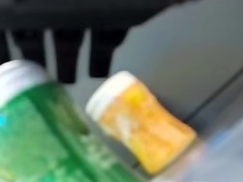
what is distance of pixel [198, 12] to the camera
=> ~13 inches
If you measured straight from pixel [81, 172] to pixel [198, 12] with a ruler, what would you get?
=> ~10 inches
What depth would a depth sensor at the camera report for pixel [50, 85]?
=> ~5 inches
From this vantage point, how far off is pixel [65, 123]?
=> ~5 inches
